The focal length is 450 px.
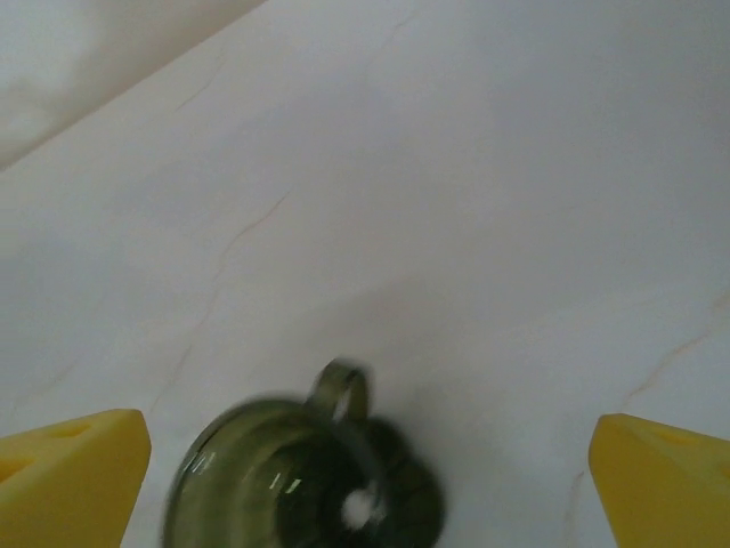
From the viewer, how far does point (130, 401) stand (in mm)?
327

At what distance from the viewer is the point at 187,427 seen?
0.978 feet

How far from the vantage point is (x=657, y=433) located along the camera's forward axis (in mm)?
80

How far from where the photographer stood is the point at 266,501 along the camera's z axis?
0.208 meters

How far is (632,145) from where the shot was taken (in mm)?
236

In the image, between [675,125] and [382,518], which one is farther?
[675,125]

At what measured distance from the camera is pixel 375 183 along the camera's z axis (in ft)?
0.973

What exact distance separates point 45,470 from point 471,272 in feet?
0.709

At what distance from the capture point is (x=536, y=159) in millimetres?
256

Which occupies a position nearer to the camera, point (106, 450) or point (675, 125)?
point (106, 450)

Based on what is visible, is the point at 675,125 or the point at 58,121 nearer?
the point at 675,125

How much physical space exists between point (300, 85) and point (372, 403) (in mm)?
253

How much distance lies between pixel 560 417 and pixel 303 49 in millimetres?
330

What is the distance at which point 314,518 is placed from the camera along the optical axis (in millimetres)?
226

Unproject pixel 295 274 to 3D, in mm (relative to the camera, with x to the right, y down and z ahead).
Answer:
(-45, 0, 300)

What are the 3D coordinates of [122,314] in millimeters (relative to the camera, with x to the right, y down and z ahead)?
(-194, 33, 360)

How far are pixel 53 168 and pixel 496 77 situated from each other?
46.1cm

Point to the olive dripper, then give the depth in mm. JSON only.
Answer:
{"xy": [285, 485], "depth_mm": 212}
